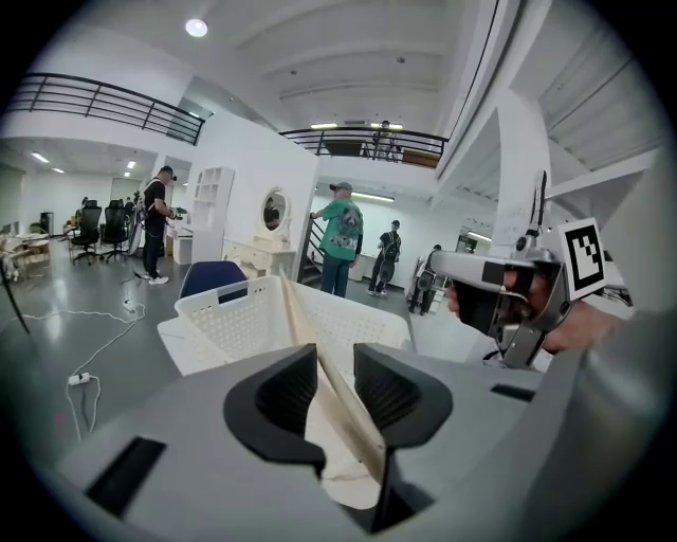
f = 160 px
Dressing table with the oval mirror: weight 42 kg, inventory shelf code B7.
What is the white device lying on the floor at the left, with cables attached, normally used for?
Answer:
It is normally used to supply electrical power to several plugged-in devices.
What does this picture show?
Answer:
A fisheye view from a gripper with black jaws at a white basket, in a bright, white-walled room where several people are standing.
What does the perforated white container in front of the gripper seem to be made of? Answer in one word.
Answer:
Plastic
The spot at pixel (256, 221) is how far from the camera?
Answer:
roughly 2.20 m
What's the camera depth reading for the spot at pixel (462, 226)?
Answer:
roughly 3.59 m
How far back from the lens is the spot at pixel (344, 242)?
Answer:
roughly 1.75 m
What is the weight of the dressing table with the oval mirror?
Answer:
The dressing table weighs 42 kg.
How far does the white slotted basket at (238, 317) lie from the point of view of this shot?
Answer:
roughly 0.32 m
